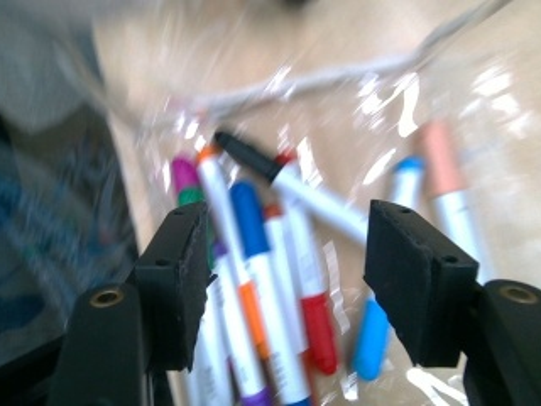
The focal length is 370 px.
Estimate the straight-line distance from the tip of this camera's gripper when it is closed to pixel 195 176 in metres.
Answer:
0.13

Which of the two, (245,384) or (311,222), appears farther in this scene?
(311,222)

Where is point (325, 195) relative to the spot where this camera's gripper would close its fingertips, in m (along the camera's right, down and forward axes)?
(0.027, -0.011, 0.104)

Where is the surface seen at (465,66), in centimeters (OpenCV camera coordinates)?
(13.1, -9.1, 25.0)

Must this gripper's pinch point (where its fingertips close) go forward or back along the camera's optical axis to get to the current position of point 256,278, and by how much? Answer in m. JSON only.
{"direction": "forward", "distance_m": 0.104}

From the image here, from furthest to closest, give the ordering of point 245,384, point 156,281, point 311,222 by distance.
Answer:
point 311,222 → point 245,384 → point 156,281

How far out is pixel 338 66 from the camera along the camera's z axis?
0.25 meters

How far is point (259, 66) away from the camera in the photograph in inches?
9.89

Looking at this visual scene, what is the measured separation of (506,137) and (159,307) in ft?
0.83

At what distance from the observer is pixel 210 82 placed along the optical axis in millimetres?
250

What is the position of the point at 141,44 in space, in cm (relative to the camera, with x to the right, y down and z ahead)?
(-9.1, -11.1, 25.4)

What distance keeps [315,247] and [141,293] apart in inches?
6.44

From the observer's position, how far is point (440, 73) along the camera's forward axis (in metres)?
0.25

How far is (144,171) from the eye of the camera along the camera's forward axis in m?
0.24

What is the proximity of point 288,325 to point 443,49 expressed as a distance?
208 millimetres

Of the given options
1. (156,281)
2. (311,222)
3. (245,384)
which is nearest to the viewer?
(156,281)

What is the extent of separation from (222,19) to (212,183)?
0.394 ft

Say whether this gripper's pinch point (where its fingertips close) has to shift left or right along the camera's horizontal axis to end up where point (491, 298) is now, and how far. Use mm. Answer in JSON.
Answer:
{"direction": "right", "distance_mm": 36}

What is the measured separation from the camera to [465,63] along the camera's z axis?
0.25 m

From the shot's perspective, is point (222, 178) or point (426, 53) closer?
point (222, 178)

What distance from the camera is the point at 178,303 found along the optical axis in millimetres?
73

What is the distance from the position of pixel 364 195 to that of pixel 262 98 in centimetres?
9.2

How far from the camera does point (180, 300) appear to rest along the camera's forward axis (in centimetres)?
7.3

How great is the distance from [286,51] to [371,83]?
2.43 inches

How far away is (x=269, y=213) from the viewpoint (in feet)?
0.75

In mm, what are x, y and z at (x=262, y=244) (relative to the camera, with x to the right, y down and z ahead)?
(-5, 25, 219)
